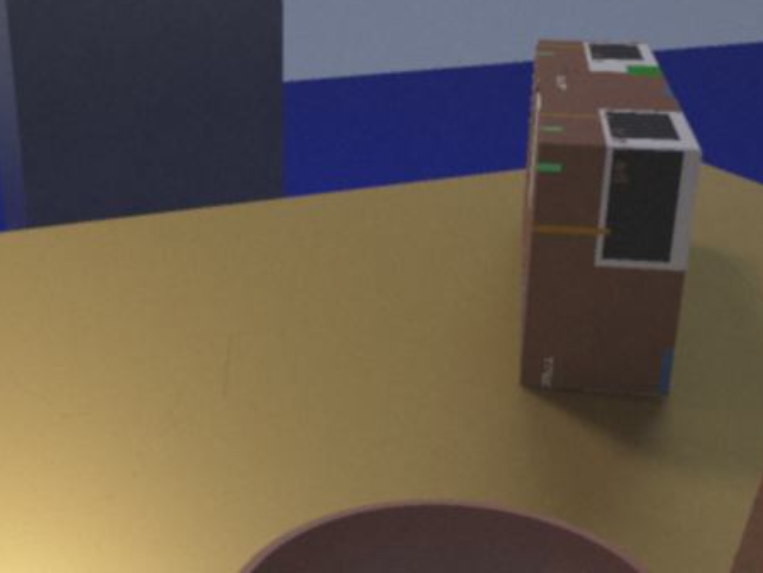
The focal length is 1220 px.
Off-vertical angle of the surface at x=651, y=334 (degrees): 0
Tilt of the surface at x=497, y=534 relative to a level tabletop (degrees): 80
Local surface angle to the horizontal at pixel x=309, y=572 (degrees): 67
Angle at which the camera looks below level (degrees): 21
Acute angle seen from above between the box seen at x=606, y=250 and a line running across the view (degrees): 84
